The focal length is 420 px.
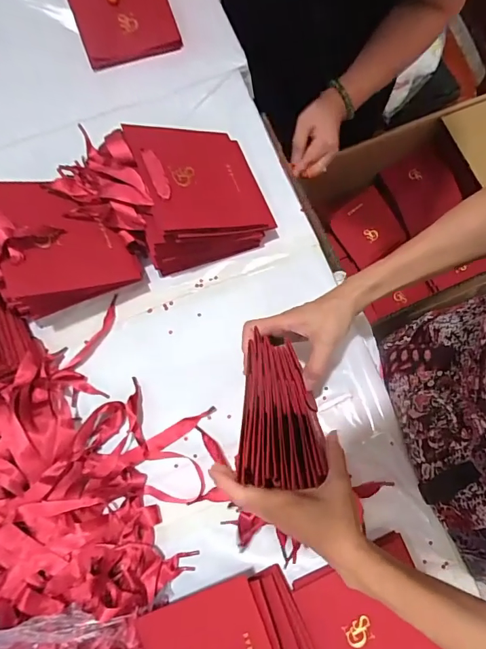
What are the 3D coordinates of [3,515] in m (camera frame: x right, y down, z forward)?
(-0.251, 0.213, 0.487)

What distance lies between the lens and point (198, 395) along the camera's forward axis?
564 mm

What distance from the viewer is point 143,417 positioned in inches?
21.88

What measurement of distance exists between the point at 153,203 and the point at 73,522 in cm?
37.4

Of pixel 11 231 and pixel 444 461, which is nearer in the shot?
pixel 444 461

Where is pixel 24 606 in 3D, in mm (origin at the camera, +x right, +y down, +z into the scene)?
(-226, 305, 461)

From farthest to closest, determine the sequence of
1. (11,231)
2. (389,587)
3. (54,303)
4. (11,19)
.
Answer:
(11,19)
(54,303)
(11,231)
(389,587)

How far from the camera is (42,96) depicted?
744 millimetres

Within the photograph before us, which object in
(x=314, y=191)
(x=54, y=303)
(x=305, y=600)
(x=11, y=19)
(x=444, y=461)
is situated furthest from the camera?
(x=314, y=191)

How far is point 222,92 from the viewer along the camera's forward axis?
68.9 cm

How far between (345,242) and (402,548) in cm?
68.8

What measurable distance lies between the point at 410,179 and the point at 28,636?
101.0 cm

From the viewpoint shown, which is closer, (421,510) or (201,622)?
(201,622)

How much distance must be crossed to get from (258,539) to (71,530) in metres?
0.210

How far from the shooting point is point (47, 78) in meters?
0.747

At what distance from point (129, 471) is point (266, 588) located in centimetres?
22.1

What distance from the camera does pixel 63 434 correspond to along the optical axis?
0.553m

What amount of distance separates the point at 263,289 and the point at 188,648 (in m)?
0.433

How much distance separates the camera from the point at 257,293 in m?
0.603

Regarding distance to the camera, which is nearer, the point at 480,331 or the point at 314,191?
the point at 480,331

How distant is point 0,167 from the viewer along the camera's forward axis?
2.484 ft

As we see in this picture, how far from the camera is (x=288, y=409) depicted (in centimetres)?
40.2

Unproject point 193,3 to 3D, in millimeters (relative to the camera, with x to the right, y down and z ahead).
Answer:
(-61, -493, 763)
